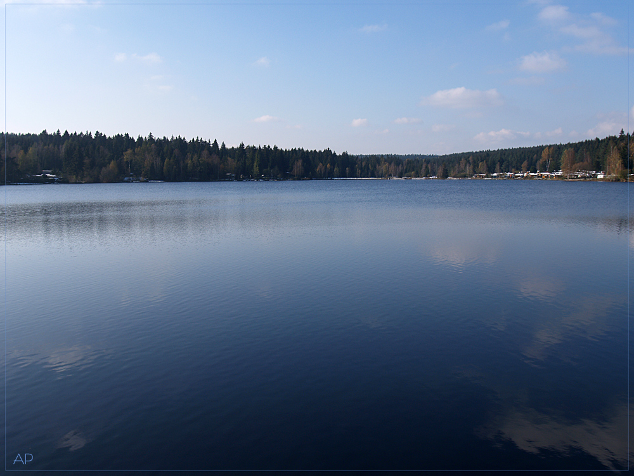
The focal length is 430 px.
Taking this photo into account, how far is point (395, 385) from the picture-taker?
11414mm

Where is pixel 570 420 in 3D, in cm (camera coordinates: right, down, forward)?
(584, 419, 986)

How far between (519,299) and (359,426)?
12.1 meters

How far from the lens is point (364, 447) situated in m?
9.02

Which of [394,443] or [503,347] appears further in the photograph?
[503,347]

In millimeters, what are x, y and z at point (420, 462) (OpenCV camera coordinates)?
(2072, 4520, 8617)

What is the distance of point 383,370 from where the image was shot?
1226 centimetres

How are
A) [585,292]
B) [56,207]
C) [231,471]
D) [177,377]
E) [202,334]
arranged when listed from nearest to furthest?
1. [231,471]
2. [177,377]
3. [202,334]
4. [585,292]
5. [56,207]

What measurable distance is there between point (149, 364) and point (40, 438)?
3542 millimetres

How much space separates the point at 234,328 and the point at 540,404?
9.90 meters

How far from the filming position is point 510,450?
8.89 meters

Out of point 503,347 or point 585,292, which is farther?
point 585,292

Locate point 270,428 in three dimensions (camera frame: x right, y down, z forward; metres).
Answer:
(-1.05, 4.27, 9.62)

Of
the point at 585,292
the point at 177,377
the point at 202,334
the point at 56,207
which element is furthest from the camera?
the point at 56,207

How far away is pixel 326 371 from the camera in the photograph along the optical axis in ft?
40.0

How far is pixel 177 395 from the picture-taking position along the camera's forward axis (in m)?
11.0

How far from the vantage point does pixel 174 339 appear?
14594 mm

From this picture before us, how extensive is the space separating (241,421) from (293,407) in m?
1.29

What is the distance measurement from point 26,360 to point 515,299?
724 inches

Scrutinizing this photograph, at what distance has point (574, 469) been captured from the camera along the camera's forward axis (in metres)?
8.41

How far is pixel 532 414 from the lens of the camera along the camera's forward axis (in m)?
10.1

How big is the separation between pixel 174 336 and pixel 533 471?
11355 mm

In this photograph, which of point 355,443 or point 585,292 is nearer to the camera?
point 355,443
